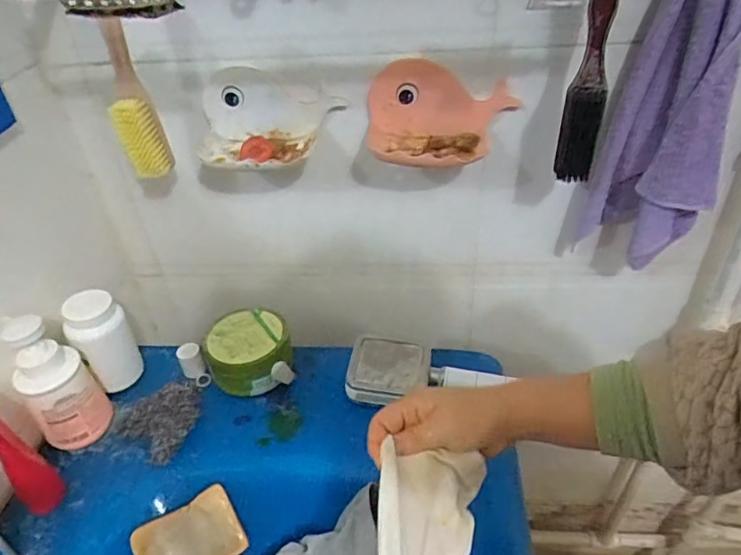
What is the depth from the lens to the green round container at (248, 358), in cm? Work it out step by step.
Edge pixels: (202, 351), (292, 351)
True size parallel to the image plane: about 11.4 cm
Size in pixels = 292 - 202 = 90 px
Focal length: about 550 px
Distance = focal length * true size / size in pixels = 550 * 11.4 / 90 = 69.7 cm
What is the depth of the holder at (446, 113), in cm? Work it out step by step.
Edge pixels: (367, 105), (522, 105)
True size parallel to the image plane: about 16.7 cm
Size in pixels = 522 - 367 = 155 px
Distance = focal length * true size / size in pixels = 550 * 16.7 / 155 = 59.3 cm
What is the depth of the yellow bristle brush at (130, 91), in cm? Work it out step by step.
Edge pixels: (98, 20), (160, 177)
True size parallel to the image plane: about 17.3 cm
Size in pixels = sqrt((160 - 98)^2 + (177 - 20)^2) = 169 px
Distance = focal length * true size / size in pixels = 550 * 17.3 / 169 = 56.3 cm
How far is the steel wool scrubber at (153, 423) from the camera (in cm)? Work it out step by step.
Edge pixels: (192, 381), (140, 445)
True size parallel to the image plane: about 9.6 cm
Size in pixels = sqrt((192 - 140)^2 + (445 - 381)^2) = 82 px
Distance = focal length * true size / size in pixels = 550 * 9.6 / 82 = 64.4 cm
